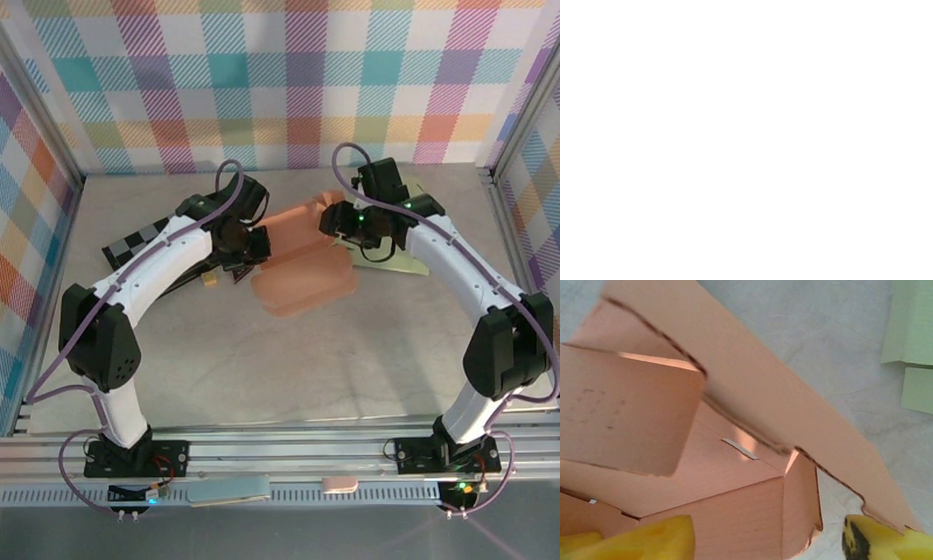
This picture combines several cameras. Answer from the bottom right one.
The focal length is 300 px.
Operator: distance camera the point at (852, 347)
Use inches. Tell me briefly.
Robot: The estimated depth of the point at (852, 347) from the camera is 10.6 in.
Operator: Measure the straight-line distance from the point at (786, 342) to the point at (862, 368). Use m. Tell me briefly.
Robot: Straight-line distance, the point at (786, 342) to the point at (862, 368): 0.085 m.
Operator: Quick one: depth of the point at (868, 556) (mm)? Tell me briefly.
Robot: In camera coordinates, the point at (868, 556) has a depth of 69 mm.
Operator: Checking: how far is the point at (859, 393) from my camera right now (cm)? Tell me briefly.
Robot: From the lens, the point at (859, 393) is about 26.4 cm away.
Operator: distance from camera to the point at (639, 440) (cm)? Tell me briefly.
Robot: From the lens, the point at (639, 440) is about 7.2 cm away.
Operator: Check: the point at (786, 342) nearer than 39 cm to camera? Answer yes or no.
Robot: Yes.
